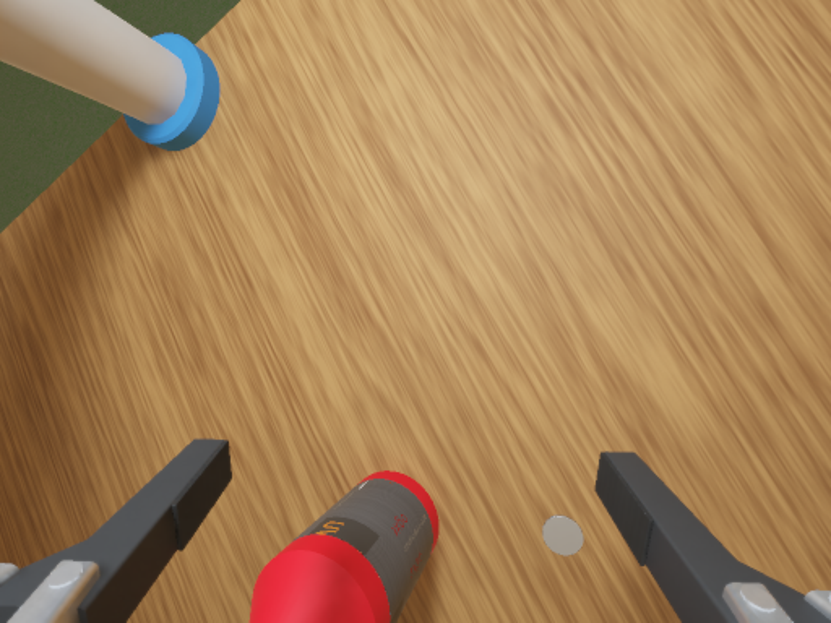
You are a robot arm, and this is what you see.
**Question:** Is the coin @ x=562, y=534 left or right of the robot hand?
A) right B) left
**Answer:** A

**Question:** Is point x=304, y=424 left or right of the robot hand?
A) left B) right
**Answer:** A

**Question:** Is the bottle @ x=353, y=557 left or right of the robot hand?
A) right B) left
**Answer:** B

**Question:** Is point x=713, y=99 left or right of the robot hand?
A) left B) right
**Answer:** B

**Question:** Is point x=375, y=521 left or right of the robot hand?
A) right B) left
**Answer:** B

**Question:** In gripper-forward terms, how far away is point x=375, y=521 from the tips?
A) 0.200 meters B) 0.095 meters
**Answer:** B

